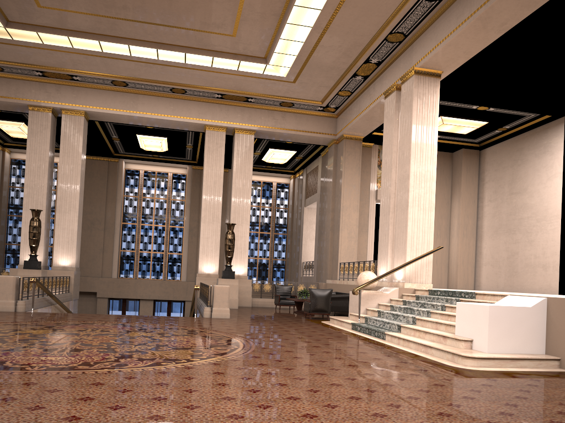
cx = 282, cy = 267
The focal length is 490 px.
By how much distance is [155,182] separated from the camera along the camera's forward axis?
2394 cm

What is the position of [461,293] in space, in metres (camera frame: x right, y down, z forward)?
(3.62, 0.54, 9.82)

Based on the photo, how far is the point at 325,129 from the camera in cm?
1794

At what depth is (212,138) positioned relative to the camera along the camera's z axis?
17.2 meters

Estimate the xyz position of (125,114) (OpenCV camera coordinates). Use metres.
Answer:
(-5.32, -5.18, 16.48)

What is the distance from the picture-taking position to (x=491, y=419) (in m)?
3.86

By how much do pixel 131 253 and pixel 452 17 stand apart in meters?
17.9

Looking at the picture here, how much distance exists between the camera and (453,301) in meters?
9.53

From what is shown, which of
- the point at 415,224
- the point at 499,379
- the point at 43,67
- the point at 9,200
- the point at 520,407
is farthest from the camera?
the point at 9,200

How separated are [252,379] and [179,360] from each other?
1335mm

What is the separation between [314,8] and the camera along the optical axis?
36.8 feet

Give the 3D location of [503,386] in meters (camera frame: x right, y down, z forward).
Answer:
(2.36, 1.28, 5.19)

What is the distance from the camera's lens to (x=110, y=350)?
640 cm

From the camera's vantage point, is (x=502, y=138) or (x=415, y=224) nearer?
(x=415, y=224)

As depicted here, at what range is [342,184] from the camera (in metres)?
17.5

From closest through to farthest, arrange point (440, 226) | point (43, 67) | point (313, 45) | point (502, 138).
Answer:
1. point (313, 45)
2. point (43, 67)
3. point (502, 138)
4. point (440, 226)

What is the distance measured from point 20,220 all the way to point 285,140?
1326 cm

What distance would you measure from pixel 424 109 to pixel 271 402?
9961 mm

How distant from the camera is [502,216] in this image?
17197 mm

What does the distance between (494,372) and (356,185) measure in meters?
12.3

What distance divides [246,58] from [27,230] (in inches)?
355

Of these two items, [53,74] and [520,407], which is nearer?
[520,407]

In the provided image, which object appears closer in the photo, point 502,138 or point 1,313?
point 1,313
